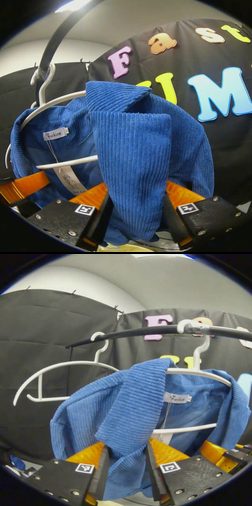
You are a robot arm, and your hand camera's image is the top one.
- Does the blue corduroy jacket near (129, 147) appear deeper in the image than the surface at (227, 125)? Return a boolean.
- false
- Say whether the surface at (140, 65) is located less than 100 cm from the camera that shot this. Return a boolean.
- true
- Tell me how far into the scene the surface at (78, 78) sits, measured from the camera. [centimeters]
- About 109.2 cm from the camera.
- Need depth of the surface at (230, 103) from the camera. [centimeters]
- The depth is 40.4 cm.
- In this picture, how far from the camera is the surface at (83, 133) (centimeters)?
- It's roughly 16.7 cm from the lens.
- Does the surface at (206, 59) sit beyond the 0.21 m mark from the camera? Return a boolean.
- true
